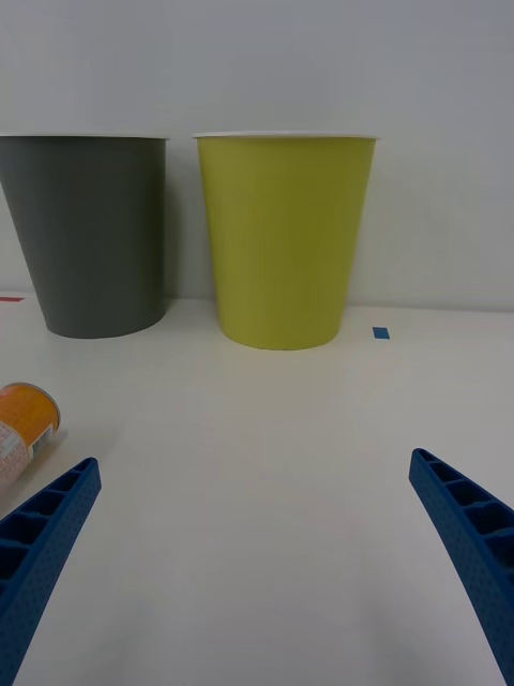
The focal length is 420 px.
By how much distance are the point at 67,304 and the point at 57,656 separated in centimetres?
38.6

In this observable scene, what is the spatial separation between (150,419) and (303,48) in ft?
1.535

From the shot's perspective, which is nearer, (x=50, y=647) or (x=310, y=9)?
(x=50, y=647)

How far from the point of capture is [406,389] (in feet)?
1.366

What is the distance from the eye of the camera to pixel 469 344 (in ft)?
1.692

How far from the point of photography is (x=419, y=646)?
19.8 centimetres

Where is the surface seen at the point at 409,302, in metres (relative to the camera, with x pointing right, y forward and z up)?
(0.233, 0.635, 0.062)

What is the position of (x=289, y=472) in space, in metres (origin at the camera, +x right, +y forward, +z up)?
(0.025, 0.307, -0.094)

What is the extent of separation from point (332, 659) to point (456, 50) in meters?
0.607

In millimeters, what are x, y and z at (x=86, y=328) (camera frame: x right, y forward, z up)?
(-208, 515, 19)

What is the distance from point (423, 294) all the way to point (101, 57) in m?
0.542

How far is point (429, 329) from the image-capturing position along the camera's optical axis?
55.8 cm

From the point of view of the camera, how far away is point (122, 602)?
0.216 m

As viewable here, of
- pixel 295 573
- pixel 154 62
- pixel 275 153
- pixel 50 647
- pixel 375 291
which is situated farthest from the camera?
pixel 375 291

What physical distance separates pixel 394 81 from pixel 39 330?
54.4cm

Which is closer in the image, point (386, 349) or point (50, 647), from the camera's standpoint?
point (50, 647)

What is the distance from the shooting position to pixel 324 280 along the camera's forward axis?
0.465m

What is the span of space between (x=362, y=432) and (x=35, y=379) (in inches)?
12.77

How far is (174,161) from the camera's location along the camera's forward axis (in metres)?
0.576

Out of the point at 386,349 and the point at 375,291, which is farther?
the point at 375,291

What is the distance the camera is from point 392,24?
19.03 inches

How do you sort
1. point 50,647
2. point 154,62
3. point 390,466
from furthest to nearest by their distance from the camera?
1. point 154,62
2. point 390,466
3. point 50,647

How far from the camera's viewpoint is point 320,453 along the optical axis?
32.6 cm
